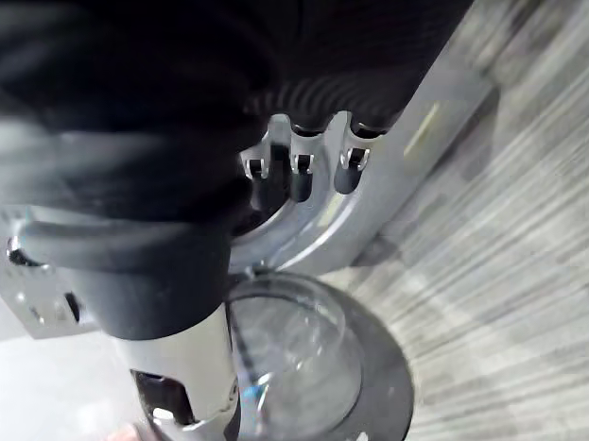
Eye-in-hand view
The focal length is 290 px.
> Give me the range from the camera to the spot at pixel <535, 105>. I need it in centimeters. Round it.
50
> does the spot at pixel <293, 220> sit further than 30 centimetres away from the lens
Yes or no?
Yes
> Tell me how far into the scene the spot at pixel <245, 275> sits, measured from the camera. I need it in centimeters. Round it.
61
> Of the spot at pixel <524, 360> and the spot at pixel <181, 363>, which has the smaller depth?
spot at pixel <181, 363>
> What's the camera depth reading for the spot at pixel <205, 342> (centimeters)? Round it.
6
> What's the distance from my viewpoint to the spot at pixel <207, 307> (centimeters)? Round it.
6
